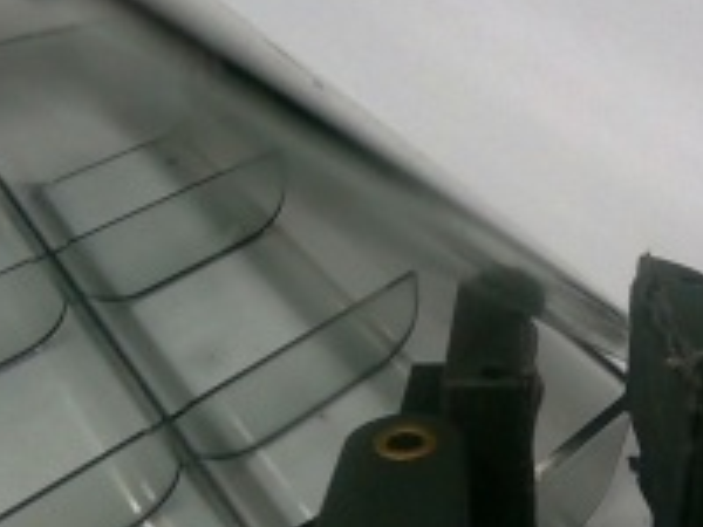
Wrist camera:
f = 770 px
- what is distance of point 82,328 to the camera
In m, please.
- Maybe 0.203 meters.
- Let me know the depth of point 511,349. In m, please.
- I'd say 0.080 meters.
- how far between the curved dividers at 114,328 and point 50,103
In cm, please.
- That's roughly 8.8 centimeters.
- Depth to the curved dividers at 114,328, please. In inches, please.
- 8.0 inches, roughly.
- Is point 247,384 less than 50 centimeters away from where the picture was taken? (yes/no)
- yes
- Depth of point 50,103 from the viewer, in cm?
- 25.4 centimeters or so.
